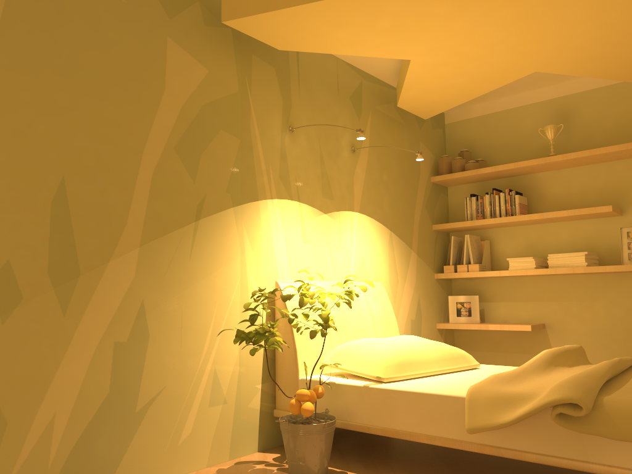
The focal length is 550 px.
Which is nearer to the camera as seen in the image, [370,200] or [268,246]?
[268,246]

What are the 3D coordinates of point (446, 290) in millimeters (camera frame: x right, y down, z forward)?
(1093, 447, 4584)

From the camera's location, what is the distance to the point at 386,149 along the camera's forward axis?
13.3 ft

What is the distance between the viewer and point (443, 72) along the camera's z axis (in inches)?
132

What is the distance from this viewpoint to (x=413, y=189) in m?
4.31

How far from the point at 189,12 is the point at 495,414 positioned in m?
2.33

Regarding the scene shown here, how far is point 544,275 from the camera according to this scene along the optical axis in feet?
13.5

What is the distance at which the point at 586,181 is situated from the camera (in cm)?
404

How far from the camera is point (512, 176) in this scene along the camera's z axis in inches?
173

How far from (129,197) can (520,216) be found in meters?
2.84

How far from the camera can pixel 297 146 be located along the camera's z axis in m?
3.29

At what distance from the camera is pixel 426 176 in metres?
4.49

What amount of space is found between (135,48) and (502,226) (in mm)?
3074

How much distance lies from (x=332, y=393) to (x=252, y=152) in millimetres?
1343

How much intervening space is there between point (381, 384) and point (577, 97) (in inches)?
113

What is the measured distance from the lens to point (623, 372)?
2.58 meters

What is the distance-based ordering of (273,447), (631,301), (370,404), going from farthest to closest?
(631,301) > (273,447) > (370,404)

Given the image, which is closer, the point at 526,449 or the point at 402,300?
the point at 526,449

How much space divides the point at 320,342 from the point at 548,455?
4.34 feet

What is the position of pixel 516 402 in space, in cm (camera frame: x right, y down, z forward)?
(75, 62, 205)

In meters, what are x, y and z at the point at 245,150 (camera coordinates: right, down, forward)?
(-0.38, -0.47, 2.96)

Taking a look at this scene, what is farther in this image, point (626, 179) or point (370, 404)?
point (626, 179)

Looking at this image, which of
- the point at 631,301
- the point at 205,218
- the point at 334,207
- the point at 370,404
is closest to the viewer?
the point at 370,404
